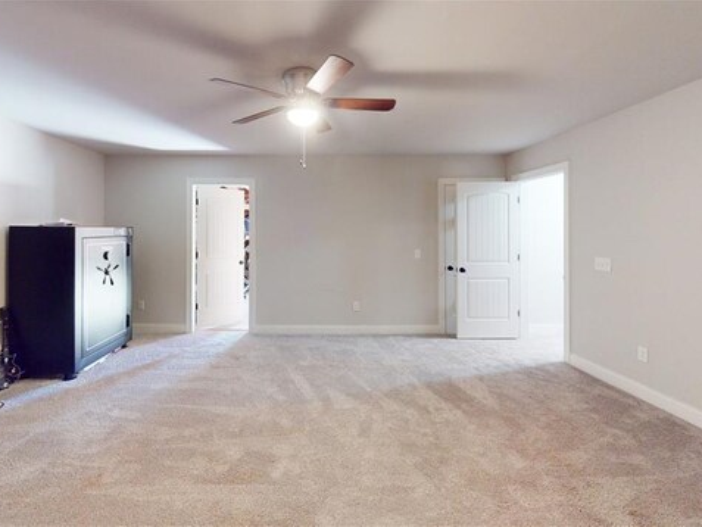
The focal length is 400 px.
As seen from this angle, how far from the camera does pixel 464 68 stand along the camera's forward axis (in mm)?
2660

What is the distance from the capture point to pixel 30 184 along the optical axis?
3.61 meters

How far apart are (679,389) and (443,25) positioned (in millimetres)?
3013

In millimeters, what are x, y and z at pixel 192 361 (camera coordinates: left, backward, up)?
(1646, -3983, -1007)

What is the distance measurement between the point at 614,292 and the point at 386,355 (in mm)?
2147

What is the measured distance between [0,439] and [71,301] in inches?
50.6

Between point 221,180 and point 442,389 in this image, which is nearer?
point 442,389

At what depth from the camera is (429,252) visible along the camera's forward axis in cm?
547

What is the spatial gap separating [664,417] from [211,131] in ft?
14.5

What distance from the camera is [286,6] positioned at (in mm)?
1854

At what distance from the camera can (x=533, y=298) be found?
6.08 meters

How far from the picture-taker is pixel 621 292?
3.71 m

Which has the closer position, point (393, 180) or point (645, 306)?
point (645, 306)

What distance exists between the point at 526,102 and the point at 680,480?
266cm

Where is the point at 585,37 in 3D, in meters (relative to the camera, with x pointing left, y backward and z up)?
(-1.24, -2.31, 1.21)

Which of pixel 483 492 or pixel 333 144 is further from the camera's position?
pixel 333 144

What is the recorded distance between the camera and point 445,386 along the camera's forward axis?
355cm

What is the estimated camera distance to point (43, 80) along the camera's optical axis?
2524mm

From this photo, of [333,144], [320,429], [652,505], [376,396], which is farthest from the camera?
[333,144]

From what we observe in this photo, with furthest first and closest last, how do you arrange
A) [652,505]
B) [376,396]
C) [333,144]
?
[333,144], [376,396], [652,505]

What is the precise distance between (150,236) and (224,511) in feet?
13.6

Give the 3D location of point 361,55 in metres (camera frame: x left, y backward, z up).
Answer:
(-0.05, -2.40, 1.23)

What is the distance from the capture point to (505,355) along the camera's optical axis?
457 centimetres
